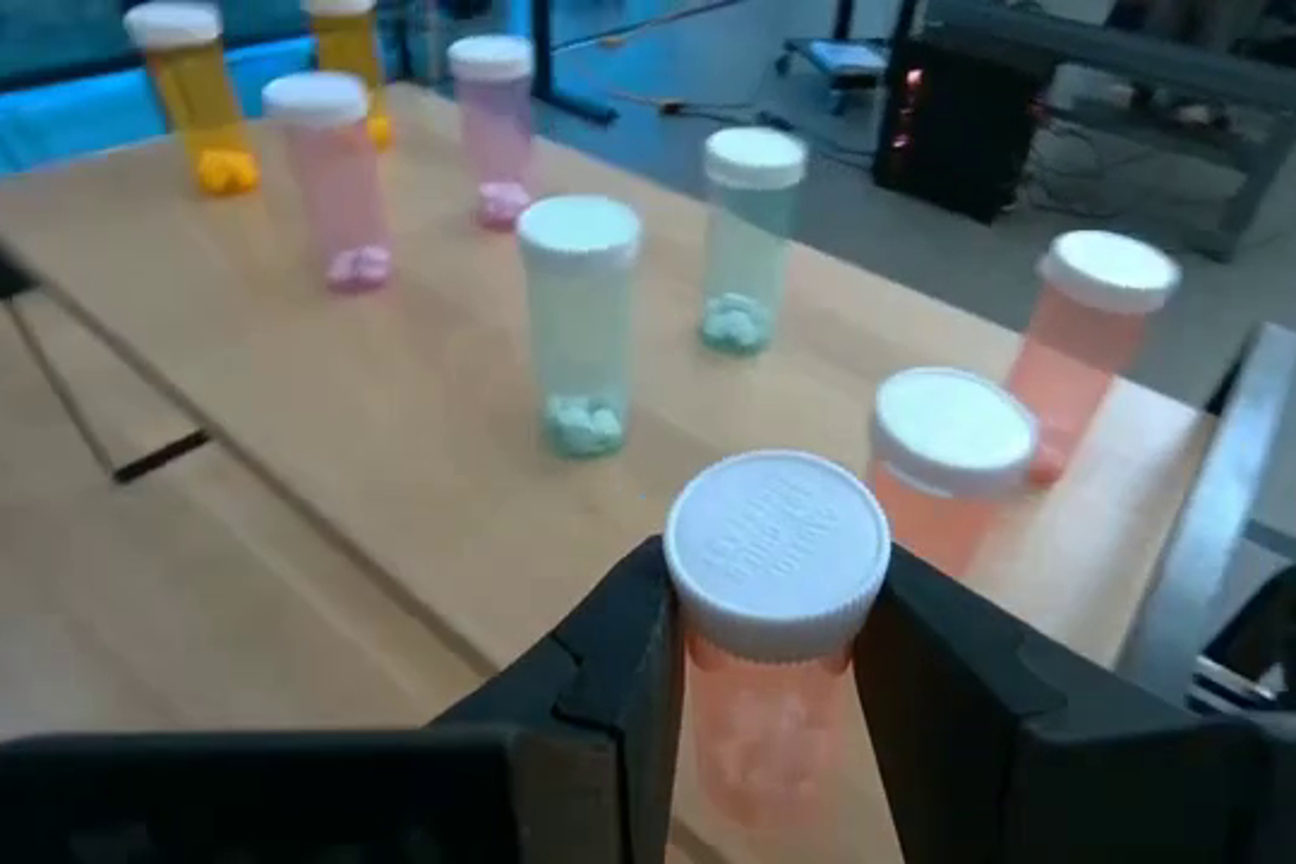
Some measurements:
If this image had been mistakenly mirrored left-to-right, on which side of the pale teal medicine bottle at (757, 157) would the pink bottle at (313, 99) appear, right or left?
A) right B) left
A
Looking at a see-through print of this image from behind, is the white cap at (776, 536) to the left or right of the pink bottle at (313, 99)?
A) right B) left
B
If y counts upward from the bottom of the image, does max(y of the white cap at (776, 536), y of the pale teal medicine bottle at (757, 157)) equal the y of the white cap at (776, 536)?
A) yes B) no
B
